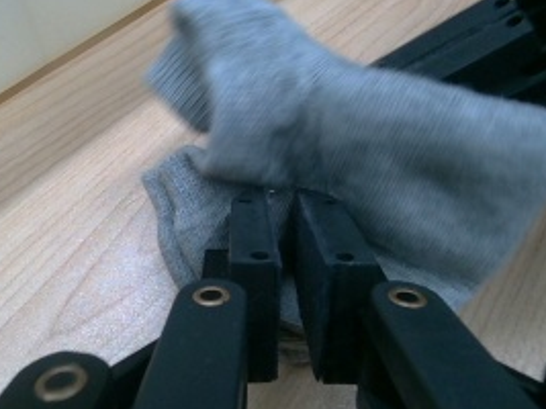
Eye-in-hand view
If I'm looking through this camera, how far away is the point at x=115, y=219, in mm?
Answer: approx. 128 mm
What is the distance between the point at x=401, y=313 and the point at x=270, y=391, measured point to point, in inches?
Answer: approx. 2.1 in
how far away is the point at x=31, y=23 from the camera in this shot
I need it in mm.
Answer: approx. 145 mm
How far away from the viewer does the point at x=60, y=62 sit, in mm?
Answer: approx. 165 mm
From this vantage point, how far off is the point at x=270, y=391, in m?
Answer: approx. 0.103 m
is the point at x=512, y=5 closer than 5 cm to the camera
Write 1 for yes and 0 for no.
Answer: 0
